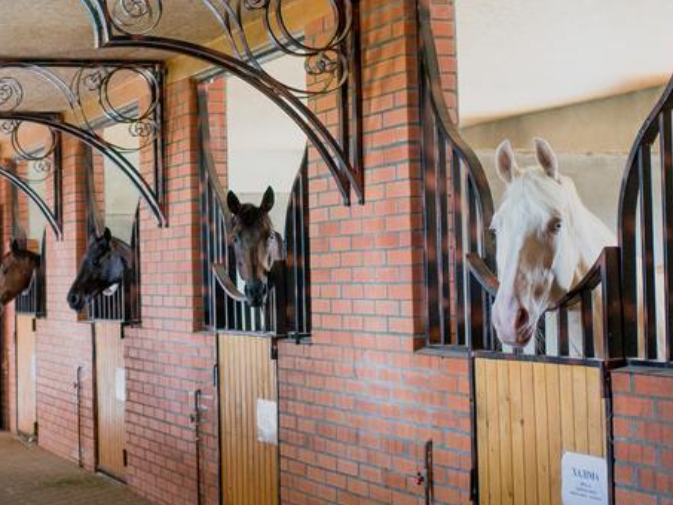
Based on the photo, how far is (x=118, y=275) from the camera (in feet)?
30.6

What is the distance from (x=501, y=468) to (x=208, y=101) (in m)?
3.85

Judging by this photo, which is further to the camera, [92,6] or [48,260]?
[48,260]

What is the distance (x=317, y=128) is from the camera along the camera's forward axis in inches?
228

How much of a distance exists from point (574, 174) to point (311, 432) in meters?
3.91

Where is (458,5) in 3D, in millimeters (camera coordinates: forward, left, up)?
(6585, -652, 1337)

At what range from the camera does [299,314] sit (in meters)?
6.64

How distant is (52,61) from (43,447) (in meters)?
4.66

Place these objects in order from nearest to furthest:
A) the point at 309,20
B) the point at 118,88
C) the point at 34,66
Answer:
the point at 309,20
the point at 34,66
the point at 118,88

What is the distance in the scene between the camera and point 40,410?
11.8 metres

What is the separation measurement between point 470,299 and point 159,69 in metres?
4.08

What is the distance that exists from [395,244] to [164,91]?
344cm

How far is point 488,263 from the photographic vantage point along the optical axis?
514cm

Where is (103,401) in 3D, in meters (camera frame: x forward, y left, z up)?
(9.89, 1.92, -1.23)

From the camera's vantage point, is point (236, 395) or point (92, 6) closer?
point (92, 6)

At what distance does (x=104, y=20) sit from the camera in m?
5.30

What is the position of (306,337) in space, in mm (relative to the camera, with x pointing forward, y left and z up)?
(6486, 163, -452)

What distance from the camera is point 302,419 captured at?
21.3 ft

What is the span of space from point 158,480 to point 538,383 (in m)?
4.49

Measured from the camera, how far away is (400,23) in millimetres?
5605

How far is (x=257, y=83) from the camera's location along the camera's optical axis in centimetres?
574

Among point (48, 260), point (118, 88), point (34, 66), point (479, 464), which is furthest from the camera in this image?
point (48, 260)

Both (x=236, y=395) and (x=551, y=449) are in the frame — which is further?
(x=236, y=395)
